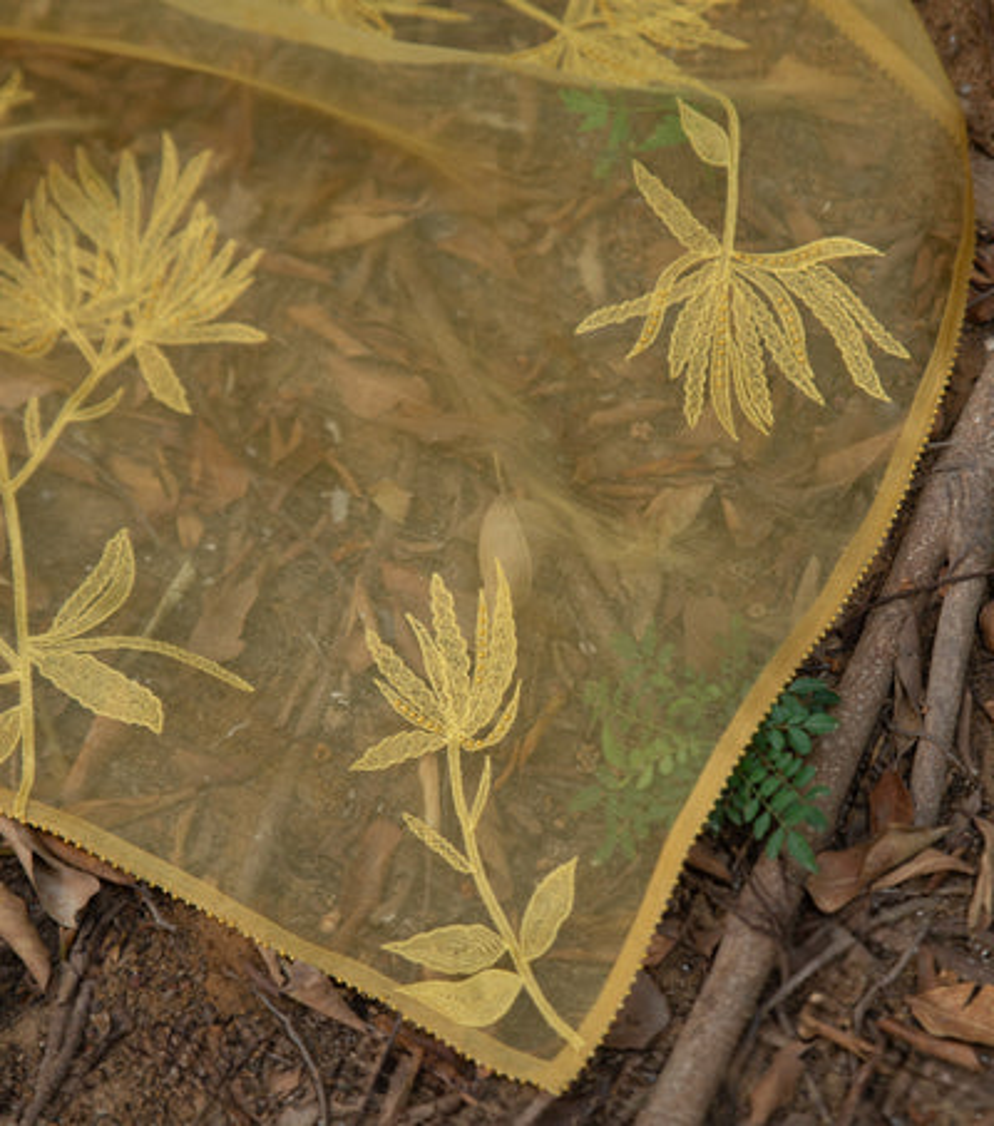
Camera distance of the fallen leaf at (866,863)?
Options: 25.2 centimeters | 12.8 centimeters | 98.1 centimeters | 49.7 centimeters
98.1 centimeters

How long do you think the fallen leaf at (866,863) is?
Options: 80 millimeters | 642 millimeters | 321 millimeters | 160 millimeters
80 millimeters

